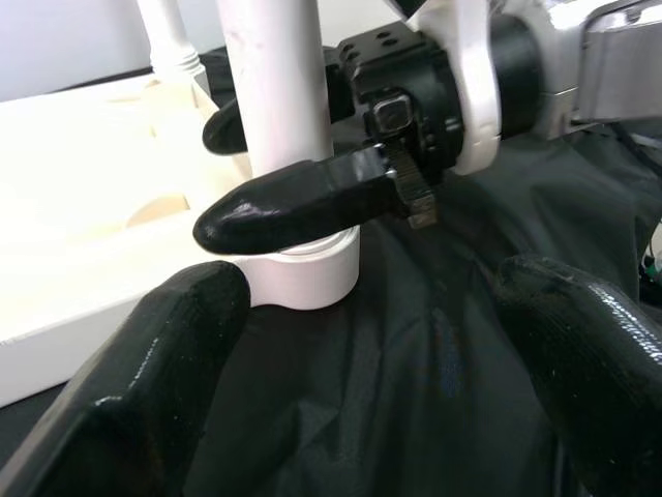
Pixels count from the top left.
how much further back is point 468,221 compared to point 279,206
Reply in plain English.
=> About 12.2 centimetres.
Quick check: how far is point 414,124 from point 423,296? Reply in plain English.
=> They're about 10.1 centimetres apart.
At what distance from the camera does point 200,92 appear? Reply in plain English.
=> About 35.8 centimetres.
